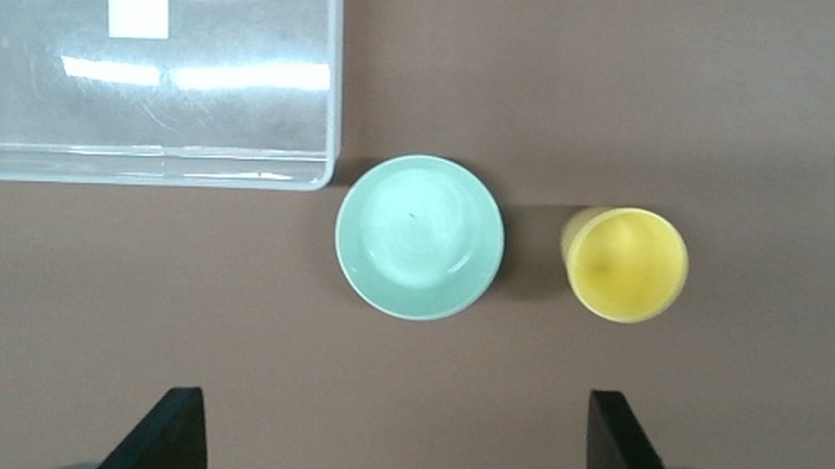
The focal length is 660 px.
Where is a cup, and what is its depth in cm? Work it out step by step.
Position in the image: (625, 254)
Opposite edges: (624, 209), (624, 322)
Size in the image = 322 - 209 = 113 px
Actual size ~ 8.0 cm
Distance = focal length * actual size / size in the image = 660 * 8.0 / 113 = 46.7 cm
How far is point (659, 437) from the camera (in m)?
0.527
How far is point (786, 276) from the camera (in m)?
0.515
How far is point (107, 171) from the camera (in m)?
0.469
